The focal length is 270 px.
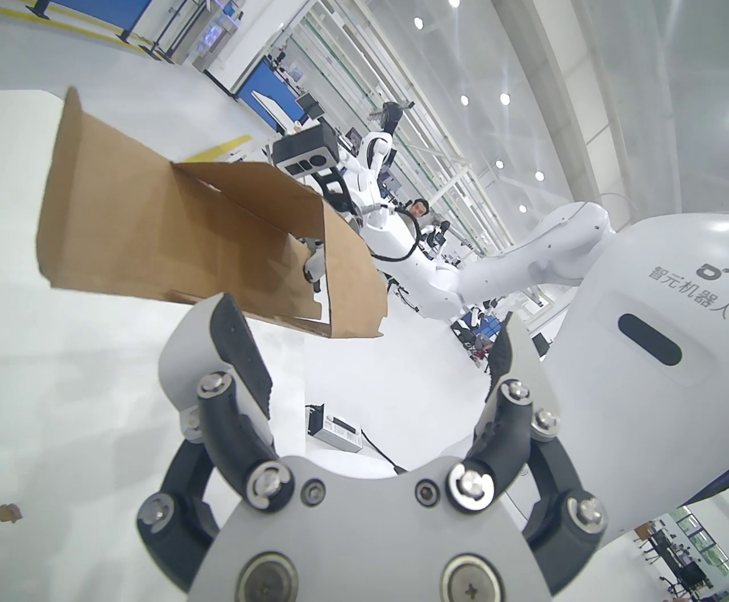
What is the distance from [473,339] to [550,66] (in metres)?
4.440

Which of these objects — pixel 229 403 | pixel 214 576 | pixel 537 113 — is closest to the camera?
pixel 214 576

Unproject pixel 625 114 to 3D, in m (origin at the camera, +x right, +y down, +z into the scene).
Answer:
(3.651, -2.704, 3.561)

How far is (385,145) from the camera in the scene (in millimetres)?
2312

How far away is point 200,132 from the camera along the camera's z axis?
2.658 metres

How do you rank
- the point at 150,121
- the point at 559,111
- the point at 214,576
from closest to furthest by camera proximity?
the point at 214,576 < the point at 150,121 < the point at 559,111

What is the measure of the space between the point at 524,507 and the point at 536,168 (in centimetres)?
658.1

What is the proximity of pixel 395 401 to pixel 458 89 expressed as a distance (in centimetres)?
560.4

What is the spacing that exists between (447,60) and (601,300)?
6088 mm

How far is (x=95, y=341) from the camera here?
24.8cm

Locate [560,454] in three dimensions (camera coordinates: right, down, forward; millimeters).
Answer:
(54, 44, 76)

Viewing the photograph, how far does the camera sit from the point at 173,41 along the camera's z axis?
3.165 meters

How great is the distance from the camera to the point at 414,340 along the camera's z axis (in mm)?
3497

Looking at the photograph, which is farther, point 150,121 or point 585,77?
point 585,77

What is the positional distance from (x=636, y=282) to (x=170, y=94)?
4027mm

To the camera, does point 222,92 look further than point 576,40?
Yes

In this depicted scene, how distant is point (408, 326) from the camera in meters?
3.678

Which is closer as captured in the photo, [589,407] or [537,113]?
[589,407]

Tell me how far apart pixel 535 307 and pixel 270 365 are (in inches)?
263.51

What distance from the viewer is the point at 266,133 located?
4.437m

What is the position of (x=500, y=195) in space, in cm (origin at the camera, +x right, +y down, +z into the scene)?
(283.6, -234.7, 597.1)

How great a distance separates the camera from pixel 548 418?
78 mm

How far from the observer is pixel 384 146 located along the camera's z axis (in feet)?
7.569
